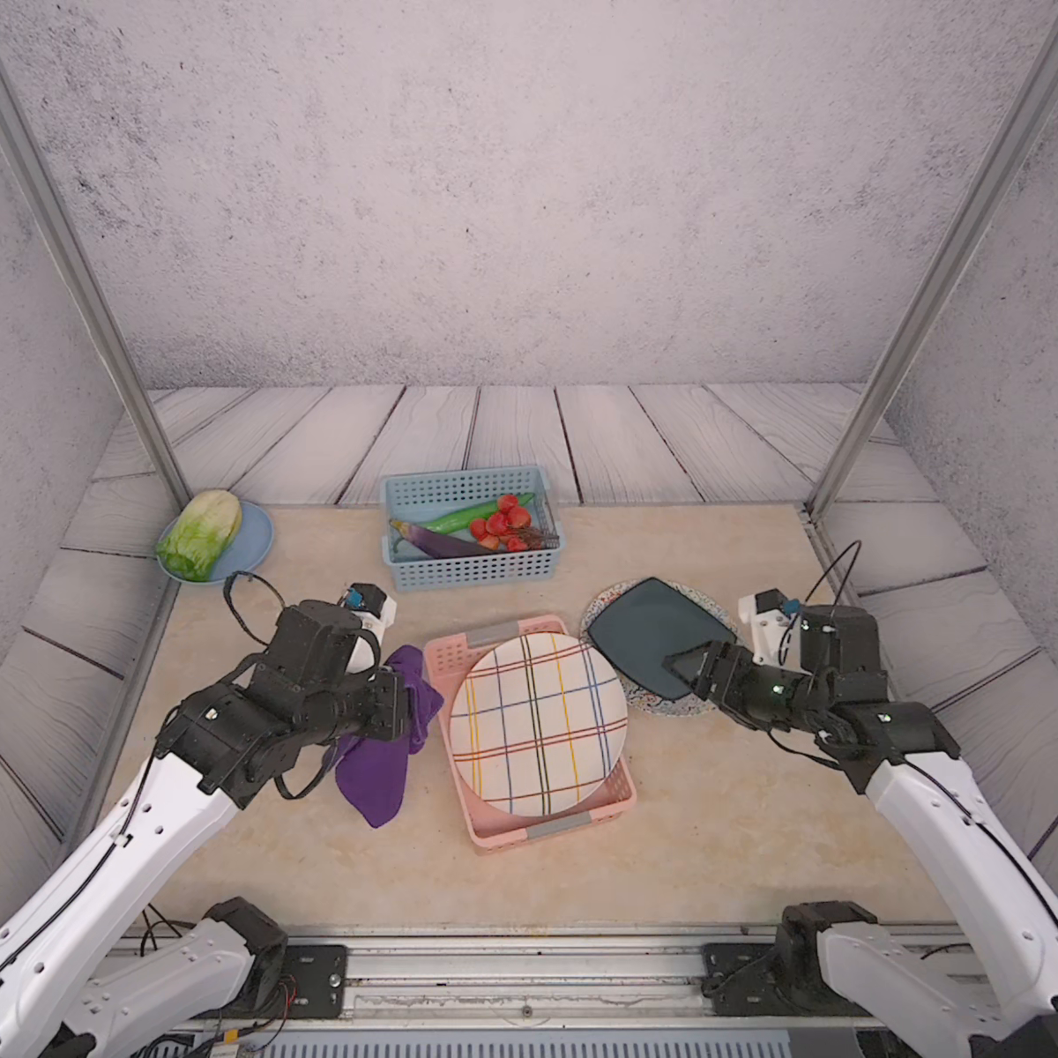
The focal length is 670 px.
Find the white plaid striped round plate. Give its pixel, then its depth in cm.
(539, 725), 90.5 cm
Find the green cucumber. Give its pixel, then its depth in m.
(451, 524), 1.184 m
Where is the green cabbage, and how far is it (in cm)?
(214, 517), 114.9 cm
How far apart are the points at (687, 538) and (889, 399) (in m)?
0.379
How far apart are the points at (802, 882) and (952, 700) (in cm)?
35.8
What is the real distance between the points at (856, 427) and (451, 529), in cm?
70.3
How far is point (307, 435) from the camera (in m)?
1.154
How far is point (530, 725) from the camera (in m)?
0.914
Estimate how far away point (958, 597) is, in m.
0.919
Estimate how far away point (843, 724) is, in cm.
56.6
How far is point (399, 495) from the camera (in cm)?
120.3
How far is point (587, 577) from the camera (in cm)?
113.4
